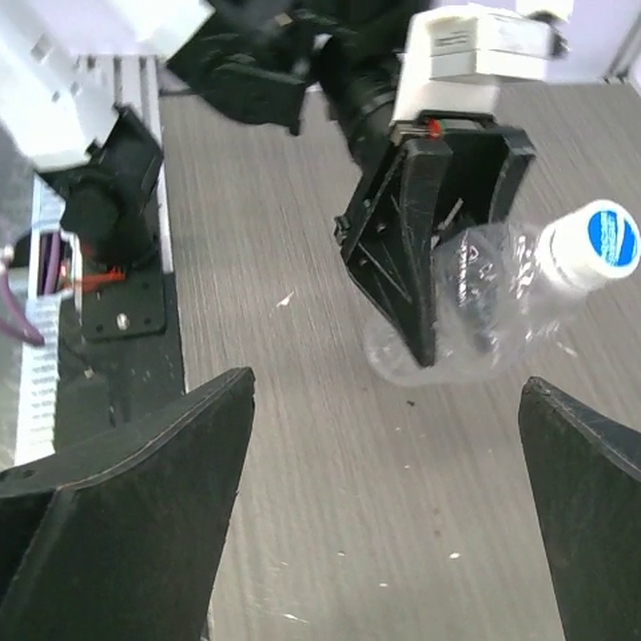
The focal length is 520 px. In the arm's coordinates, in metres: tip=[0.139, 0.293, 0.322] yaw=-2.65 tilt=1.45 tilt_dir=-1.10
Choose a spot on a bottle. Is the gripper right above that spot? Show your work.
Bottle: pixel (498, 314)
Spot straight below the gripper: (321, 553)
Offset right in the picture ≈ 0.059 m
Offset up in the picture ≈ 0.062 m
Picture right, in the arm's axes = (cos(yaw), sin(yaw)) = (cos(-2.65), sin(-2.65)) = (-0.882, -0.472)
Picture up, in the arm's axes = (-sin(yaw), cos(yaw)) = (0.472, -0.882)
Move = offset right × picture right + offset up × picture up = 0.059 × (-0.882, -0.472) + 0.062 × (0.472, -0.882) = (-0.023, -0.083) m
Target = tip + move = (0.139, 0.293) + (-0.023, -0.083) = (0.116, 0.210) m
Length of the move = √((-0.023)² + (-0.083)²) = 0.086 m
Lined up (within 0.02 m)? 0.086 ≥ 0.02, so no
